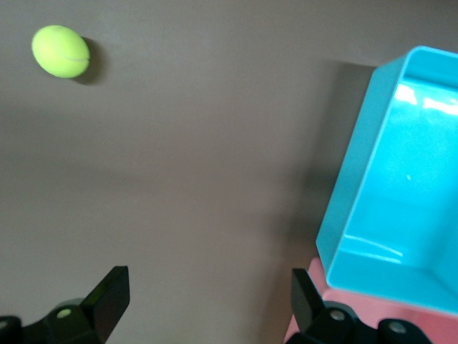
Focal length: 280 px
the blue bin at column 400, row 201 left/right from fingers (centimetres; count left as positive) = -29.6
the blue bin at column 400, row 201 distance from lens (centimetres) = 45.7
